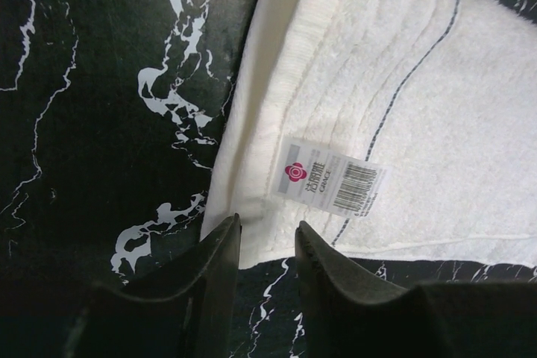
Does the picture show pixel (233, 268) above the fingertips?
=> No.
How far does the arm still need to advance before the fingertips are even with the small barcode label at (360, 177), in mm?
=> 23
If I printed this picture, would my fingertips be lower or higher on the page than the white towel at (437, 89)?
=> Lower.
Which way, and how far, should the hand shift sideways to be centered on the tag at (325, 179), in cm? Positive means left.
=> -2.8
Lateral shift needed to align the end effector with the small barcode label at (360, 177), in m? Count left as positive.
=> -0.047
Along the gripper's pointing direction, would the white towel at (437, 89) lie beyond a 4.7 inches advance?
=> No.
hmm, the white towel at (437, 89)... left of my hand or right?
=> right
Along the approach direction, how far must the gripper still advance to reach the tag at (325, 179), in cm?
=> 1.7
